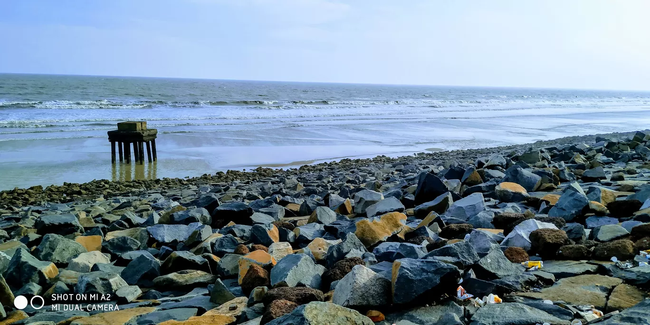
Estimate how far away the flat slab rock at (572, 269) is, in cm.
244.1
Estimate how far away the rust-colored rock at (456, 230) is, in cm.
341.6
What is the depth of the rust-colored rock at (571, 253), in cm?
260.2
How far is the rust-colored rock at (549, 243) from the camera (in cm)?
275.0
